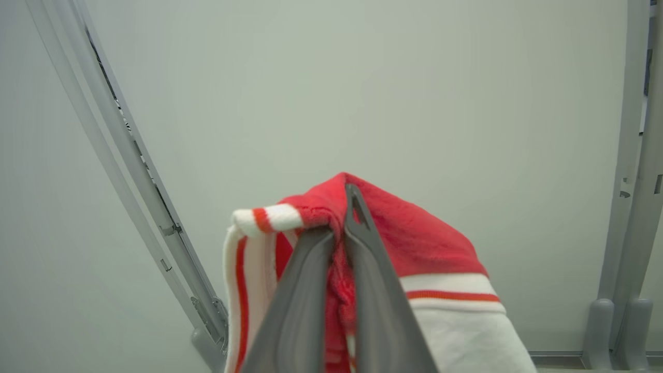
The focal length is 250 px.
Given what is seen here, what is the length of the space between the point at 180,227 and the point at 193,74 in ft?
1.270

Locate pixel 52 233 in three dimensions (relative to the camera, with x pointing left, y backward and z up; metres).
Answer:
(0.482, -0.411, -0.095)

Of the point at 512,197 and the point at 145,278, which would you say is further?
the point at 145,278

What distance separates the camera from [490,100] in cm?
39.4

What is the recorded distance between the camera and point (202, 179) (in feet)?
2.062

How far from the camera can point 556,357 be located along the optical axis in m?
0.512

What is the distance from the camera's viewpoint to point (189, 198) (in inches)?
26.31

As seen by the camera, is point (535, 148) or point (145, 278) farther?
point (145, 278)

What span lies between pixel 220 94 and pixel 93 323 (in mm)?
501

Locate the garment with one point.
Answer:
(440,249)

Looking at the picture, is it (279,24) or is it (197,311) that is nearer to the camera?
(279,24)

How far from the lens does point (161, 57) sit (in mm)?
514

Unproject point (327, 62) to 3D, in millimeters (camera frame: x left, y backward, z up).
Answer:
(7, -439, 202)

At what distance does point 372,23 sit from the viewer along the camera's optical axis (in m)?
0.397

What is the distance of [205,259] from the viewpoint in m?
0.736

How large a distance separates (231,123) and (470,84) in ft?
1.489

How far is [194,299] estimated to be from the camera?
25.92 inches

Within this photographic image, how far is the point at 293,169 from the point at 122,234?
387 millimetres
